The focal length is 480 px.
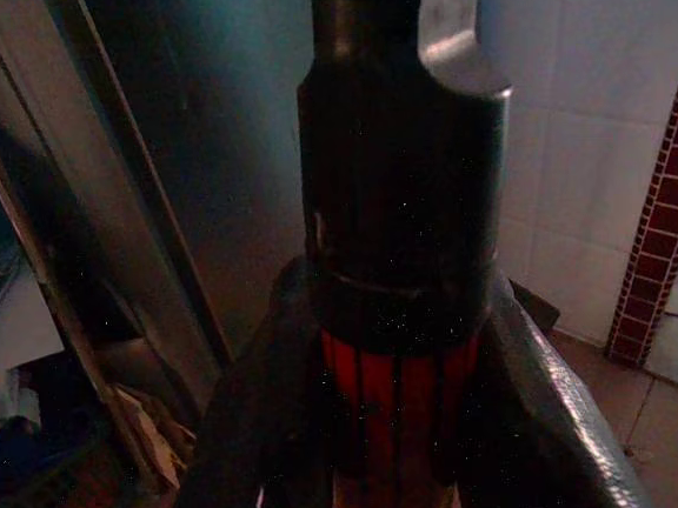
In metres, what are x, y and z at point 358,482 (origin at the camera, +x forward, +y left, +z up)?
(0.072, -0.003, -0.034)

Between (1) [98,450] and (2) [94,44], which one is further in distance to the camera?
(1) [98,450]

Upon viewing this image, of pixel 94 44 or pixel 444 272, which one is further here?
pixel 94 44

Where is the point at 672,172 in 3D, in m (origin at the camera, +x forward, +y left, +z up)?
(0.678, -0.485, 0.119)

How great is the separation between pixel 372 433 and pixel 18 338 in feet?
1.932

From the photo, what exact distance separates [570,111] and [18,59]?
0.723 metres

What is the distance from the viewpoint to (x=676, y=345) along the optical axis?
0.884 metres

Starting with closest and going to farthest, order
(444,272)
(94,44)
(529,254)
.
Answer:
(444,272) < (94,44) < (529,254)

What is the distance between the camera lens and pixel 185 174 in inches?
16.46

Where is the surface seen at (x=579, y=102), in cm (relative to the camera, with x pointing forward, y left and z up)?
(72.4, -37.1, 23.4)

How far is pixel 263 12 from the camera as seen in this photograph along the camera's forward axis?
1.397ft

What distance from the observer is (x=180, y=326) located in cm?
54.4

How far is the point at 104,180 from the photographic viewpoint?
45.9 centimetres

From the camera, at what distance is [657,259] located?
0.750 m

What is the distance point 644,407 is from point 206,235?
782mm

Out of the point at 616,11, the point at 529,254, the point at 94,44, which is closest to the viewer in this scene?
the point at 94,44

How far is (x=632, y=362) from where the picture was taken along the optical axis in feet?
2.814

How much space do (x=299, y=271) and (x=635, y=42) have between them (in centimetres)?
75.3

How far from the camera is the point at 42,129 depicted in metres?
0.515

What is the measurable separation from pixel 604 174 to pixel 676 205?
0.110 m

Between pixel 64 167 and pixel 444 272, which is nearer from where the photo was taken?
pixel 444 272

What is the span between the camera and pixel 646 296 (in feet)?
2.590

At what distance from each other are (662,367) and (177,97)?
91.7 cm
